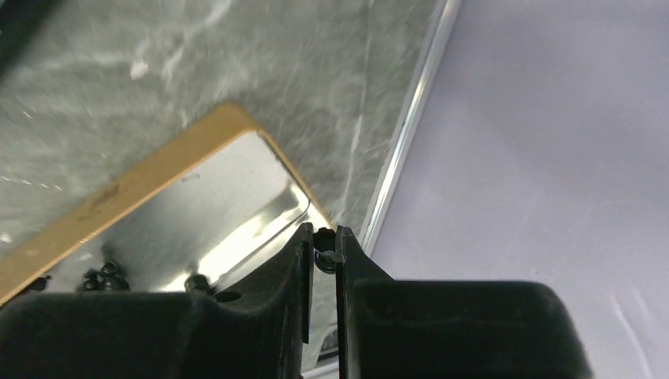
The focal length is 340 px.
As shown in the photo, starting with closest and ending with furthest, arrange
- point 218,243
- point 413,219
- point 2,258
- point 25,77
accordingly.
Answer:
1. point 25,77
2. point 2,258
3. point 218,243
4. point 413,219

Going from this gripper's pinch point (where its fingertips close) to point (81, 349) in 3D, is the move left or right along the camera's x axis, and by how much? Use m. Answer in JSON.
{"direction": "left", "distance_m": 0.018}

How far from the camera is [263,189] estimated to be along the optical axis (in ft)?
0.851

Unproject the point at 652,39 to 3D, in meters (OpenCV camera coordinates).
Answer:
(0.186, -0.089, 0.203)

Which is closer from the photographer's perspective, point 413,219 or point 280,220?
point 280,220

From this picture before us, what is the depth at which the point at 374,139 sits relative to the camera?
294 mm

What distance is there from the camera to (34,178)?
0.186 meters

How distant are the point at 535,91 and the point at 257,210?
0.760ft

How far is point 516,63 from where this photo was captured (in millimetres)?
271

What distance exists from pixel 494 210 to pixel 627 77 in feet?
0.415

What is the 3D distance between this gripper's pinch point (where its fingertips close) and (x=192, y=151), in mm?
93

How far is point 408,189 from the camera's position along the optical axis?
361mm

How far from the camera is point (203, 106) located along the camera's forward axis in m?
0.212

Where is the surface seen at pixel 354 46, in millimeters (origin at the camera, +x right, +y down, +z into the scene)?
(10, -101, 244)

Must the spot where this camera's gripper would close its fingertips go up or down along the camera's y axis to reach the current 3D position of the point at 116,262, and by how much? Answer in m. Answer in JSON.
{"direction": "down", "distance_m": 0.032}

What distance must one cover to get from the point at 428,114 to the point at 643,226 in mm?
183

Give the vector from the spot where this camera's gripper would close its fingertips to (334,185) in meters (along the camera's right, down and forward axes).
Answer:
(0.000, -0.021, 0.146)

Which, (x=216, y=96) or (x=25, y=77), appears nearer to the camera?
(x=25, y=77)

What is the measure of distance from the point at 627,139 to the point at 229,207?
268mm

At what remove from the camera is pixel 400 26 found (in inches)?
10.05

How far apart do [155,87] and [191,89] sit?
0.062 ft

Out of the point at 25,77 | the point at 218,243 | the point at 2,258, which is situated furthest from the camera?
the point at 218,243

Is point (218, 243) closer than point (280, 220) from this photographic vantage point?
Yes

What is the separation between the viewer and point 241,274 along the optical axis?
0.944 ft

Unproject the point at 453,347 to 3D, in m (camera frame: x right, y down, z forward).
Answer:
(0.010, 0.014, 0.031)

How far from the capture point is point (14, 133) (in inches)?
6.81

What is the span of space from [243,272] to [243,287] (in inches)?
8.65
